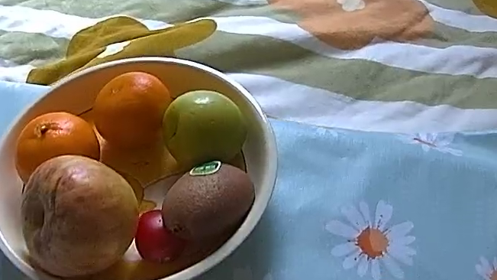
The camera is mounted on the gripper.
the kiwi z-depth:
263 mm
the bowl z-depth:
369 mm
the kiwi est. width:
41 mm
